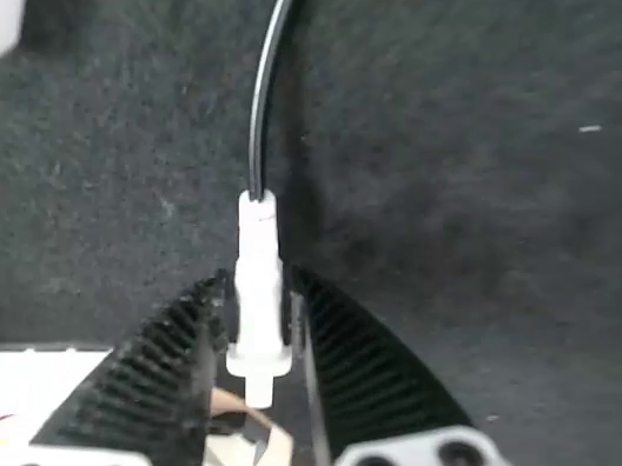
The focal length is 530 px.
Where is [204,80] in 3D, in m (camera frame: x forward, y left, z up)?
(0.106, 0.021, 0.031)

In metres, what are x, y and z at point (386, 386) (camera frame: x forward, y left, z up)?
(0.094, -0.013, -0.026)

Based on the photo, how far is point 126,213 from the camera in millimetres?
130

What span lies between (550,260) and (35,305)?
0.460ft

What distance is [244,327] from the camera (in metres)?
0.122

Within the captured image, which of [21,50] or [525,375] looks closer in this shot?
[21,50]

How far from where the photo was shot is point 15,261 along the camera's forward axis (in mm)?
145

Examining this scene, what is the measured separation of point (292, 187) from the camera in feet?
0.395

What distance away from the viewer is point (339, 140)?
112mm

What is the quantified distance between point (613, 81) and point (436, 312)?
0.067 meters

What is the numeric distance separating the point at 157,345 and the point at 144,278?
44 mm

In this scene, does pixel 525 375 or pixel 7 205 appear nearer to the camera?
pixel 7 205

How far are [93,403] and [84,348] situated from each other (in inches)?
3.44

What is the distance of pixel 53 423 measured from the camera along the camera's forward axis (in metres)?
0.084

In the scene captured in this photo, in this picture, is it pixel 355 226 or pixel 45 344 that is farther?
pixel 45 344

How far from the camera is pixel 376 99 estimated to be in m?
0.105

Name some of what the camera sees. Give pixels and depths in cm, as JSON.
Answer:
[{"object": "slim white plug", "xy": [257, 251], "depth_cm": 11.8}]

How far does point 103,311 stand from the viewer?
154 millimetres
